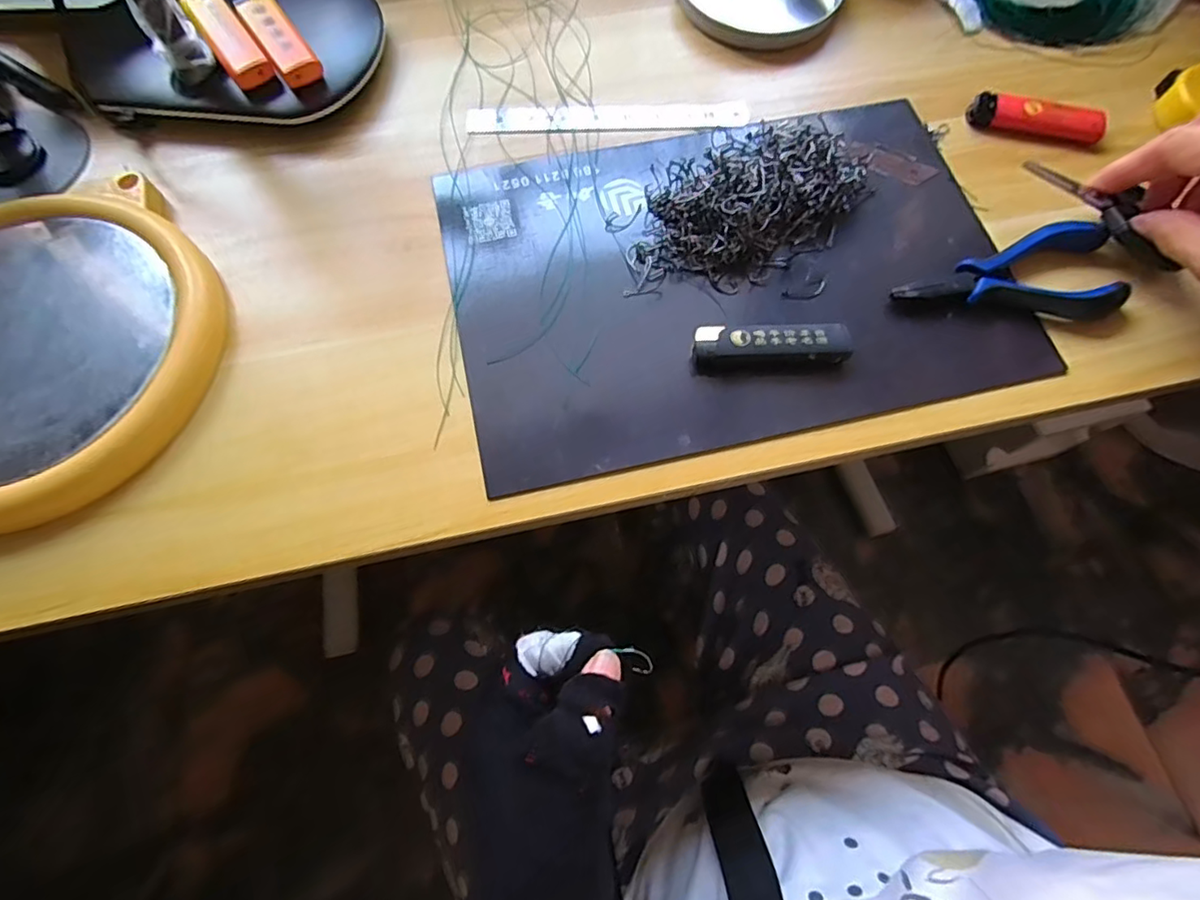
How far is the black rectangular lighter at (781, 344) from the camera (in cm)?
28.9
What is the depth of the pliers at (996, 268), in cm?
30.3
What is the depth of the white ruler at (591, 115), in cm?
35.3
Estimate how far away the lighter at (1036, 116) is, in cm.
34.9
